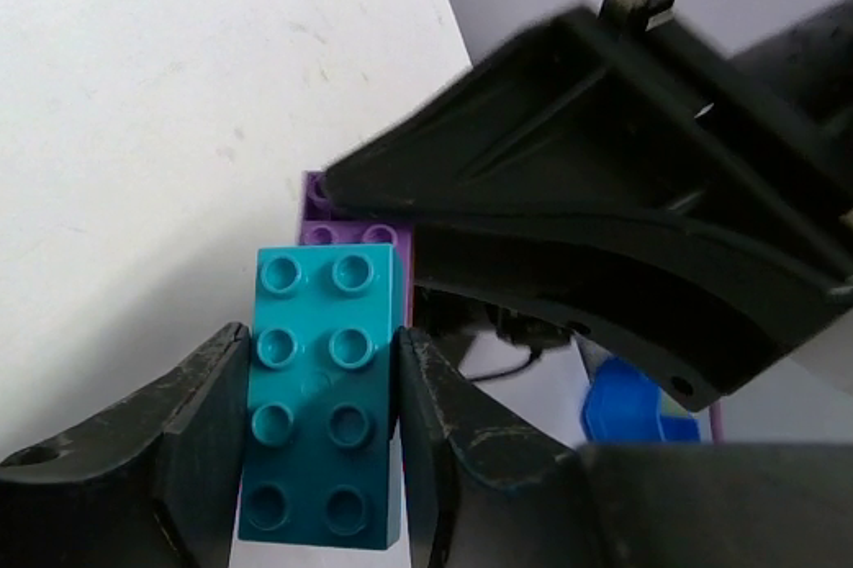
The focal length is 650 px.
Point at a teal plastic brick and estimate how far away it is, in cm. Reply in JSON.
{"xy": [324, 395], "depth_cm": 13.5}
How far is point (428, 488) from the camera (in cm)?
8.5
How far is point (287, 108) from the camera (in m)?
0.43
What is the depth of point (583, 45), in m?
0.17
